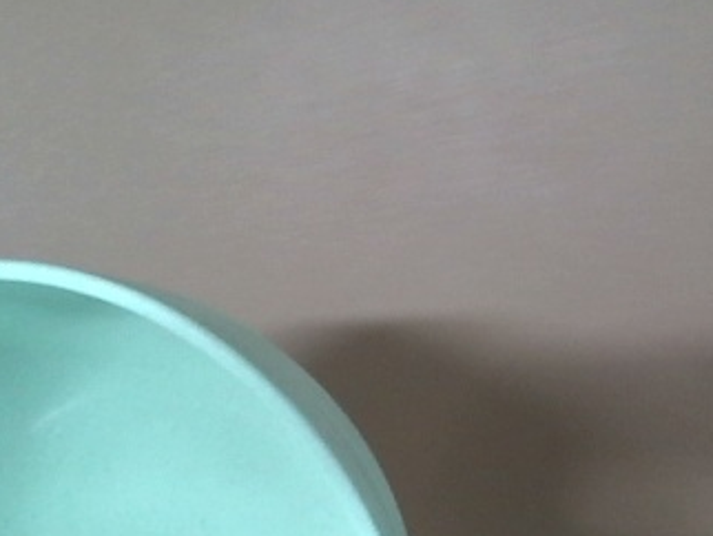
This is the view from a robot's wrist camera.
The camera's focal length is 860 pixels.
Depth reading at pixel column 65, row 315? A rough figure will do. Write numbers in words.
Seventeen centimetres.

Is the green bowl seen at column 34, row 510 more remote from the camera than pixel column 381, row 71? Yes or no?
No.

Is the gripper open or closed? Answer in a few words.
Can't tell, no gripper visible

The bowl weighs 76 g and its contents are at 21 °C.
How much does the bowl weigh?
The bowl weighs 76 g.

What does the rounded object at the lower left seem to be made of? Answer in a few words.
Probably plastic or ceramic

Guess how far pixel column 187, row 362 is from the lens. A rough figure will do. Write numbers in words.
Eighteen centimetres.

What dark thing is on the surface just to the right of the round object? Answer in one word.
Shadow

